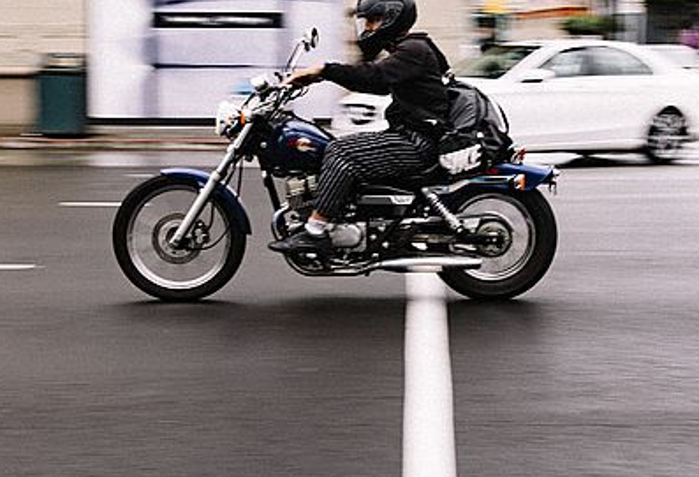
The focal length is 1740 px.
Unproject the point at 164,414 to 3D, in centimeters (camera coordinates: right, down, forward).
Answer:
(-69, 65, 647)

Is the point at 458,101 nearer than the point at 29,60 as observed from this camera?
Yes

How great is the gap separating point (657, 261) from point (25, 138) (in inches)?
487

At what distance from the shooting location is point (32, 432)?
6.19 meters

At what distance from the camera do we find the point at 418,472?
560 cm

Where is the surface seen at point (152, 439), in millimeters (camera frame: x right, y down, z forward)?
(-688, 700, 6071)

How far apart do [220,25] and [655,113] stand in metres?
6.83

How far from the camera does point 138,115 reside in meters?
23.6

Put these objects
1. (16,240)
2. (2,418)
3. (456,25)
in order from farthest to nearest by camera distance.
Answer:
(456,25)
(16,240)
(2,418)

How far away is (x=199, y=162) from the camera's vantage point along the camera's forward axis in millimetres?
19203

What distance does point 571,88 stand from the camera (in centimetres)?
1883

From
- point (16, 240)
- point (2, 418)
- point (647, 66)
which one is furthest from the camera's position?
point (647, 66)

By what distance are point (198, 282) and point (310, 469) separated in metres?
3.63

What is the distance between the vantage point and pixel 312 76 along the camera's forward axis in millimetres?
8699

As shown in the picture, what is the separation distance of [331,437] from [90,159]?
1378cm

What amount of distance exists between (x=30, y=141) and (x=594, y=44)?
6.96 meters

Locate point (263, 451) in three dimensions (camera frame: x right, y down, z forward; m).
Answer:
(-0.29, 0.72, 5.90)

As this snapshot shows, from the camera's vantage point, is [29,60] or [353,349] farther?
[29,60]

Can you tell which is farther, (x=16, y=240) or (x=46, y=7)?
(x=46, y=7)

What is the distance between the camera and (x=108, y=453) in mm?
5864

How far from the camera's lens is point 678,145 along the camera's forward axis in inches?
759

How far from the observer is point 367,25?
29.1 feet

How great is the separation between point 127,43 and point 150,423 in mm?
17626
